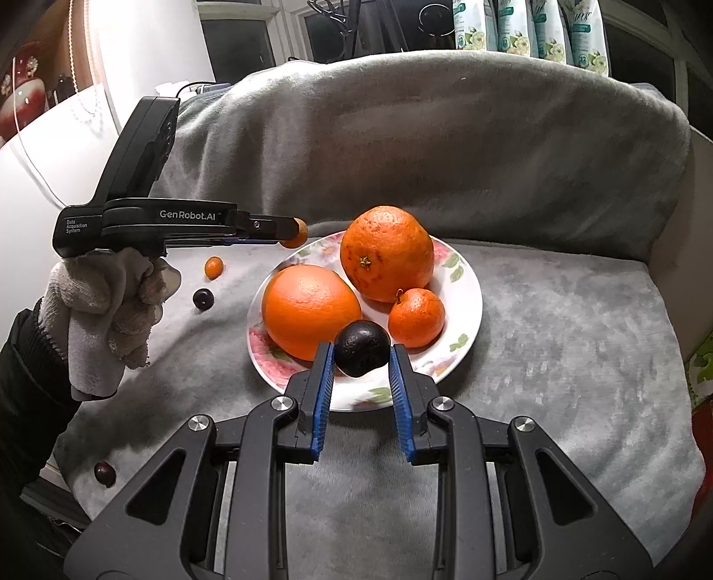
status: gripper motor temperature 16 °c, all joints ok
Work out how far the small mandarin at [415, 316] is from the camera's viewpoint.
Approximately 6.7 in.
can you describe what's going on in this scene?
a plate of citrus fruit sits on a seat draped in soft grey fabric, and a gripper in the foreground is at a dark round item over it. on the left, a gloved hand holds another black gripper with a small orange fruit at its tip. a few more small round fruits are scattered on the fabric nearby.
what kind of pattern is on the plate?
it has a floral pattern with pink flowers and green leaves.
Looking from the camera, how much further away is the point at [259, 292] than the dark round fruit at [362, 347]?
Approximately 4.1 in.
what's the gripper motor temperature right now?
the gripper motor is at 16 °c.
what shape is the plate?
the plate is round.
